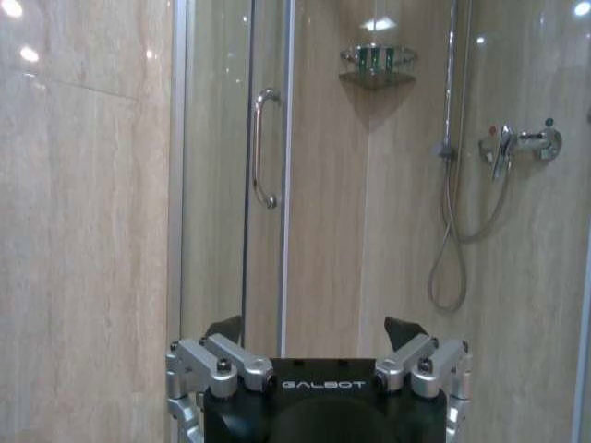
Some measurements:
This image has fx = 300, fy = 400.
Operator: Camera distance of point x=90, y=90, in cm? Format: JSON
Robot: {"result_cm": 71.6}
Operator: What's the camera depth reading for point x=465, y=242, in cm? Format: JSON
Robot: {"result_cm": 103.3}
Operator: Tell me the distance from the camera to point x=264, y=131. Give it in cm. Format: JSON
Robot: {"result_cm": 53.0}
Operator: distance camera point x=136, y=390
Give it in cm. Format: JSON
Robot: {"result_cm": 81.8}
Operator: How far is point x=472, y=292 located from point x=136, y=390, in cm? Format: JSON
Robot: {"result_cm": 107.3}
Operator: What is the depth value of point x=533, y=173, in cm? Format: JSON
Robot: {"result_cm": 88.5}
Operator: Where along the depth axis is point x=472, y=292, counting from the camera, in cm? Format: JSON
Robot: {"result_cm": 101.7}
